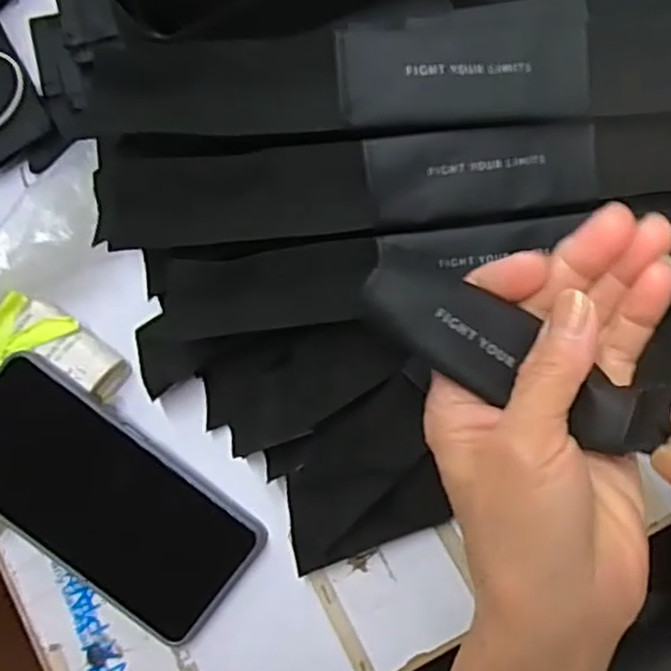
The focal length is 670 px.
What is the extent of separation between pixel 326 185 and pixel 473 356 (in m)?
0.107

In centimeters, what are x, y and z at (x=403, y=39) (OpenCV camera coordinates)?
(2.9, -12.0, 27.5)

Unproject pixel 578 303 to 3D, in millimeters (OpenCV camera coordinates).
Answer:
(82, -11, 218)

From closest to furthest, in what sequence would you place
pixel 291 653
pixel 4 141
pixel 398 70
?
pixel 398 70
pixel 291 653
pixel 4 141

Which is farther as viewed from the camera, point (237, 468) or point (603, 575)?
point (237, 468)

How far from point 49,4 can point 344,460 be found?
33.5 centimetres

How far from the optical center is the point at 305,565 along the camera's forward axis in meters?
0.359

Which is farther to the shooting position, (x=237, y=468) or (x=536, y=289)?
(x=237, y=468)

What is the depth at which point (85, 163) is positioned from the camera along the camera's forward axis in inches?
15.06

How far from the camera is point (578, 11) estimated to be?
27.6cm

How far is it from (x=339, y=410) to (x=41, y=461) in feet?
0.553

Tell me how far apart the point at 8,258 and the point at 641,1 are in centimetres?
33.7

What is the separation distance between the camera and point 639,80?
0.919 ft

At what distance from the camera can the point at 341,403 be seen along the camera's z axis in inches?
12.91

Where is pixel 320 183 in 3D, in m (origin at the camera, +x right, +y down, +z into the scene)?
(-0.005, -0.064, 0.289)

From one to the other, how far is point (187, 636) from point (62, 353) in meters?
0.167

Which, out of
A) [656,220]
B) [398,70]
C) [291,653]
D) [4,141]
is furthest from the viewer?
[4,141]

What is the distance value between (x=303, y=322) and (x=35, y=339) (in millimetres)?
170

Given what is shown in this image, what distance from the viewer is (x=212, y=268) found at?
0.313m

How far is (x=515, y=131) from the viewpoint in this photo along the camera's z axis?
28.3cm

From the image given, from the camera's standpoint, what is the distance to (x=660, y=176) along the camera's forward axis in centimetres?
29.3

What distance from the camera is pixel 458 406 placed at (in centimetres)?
22.7

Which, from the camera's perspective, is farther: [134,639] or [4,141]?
[4,141]
